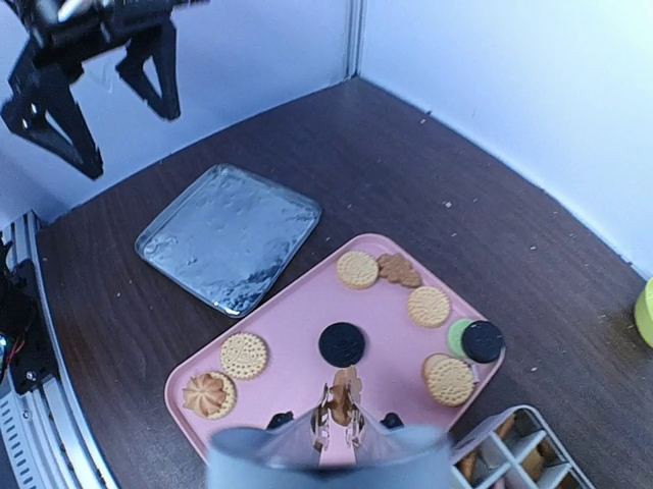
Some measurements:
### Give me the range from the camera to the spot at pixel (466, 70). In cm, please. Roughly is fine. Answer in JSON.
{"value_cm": 53}

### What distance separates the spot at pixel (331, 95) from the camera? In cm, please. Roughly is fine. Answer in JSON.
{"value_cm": 64}

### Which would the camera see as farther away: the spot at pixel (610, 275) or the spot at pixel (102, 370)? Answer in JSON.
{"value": "spot at pixel (610, 275)"}

